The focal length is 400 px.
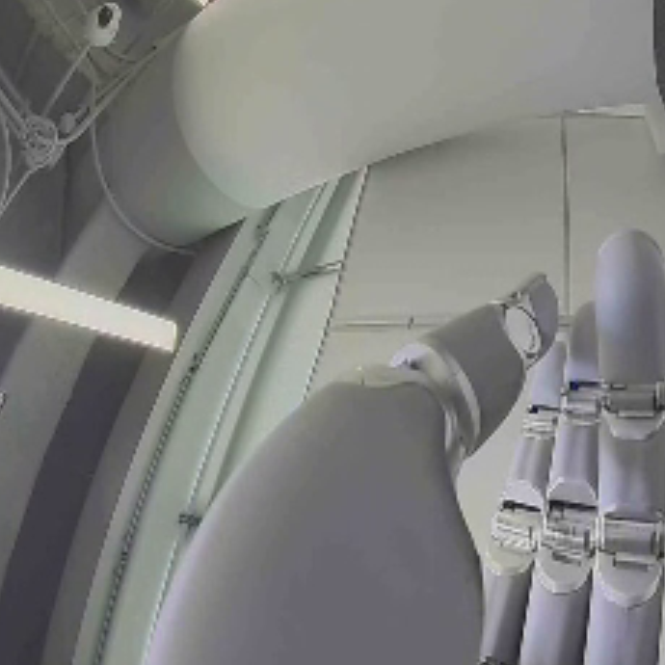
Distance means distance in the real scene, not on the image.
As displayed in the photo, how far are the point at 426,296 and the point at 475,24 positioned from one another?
688 millimetres

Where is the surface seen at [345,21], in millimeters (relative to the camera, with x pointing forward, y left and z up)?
(1069, 4, 723)

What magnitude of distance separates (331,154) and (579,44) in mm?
840

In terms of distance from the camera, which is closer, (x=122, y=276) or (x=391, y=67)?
(x=391, y=67)

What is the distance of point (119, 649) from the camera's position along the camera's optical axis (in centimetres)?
119.3

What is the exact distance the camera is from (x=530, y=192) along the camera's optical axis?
4.125 ft

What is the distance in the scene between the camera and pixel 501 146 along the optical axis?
145.0cm

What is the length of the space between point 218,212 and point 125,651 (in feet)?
4.781

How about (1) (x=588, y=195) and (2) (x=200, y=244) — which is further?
(2) (x=200, y=244)

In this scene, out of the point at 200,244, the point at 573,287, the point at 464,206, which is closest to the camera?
the point at 573,287

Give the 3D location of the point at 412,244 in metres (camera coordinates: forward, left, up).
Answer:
(1.459, -0.285, 0.267)

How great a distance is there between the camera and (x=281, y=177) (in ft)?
5.055

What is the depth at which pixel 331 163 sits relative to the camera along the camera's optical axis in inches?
55.99

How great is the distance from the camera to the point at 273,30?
1166mm

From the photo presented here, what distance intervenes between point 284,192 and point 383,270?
1.557ft

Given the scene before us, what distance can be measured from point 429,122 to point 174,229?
128.4 centimetres

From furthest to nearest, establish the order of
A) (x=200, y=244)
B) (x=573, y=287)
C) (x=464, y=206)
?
(x=200, y=244), (x=464, y=206), (x=573, y=287)

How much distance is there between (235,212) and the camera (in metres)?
1.752

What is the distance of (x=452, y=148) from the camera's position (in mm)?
1600

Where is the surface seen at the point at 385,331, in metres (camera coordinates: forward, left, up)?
(1.335, -0.178, 0.005)

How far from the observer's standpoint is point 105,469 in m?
1.496

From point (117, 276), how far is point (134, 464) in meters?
0.779

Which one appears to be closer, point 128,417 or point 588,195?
point 588,195
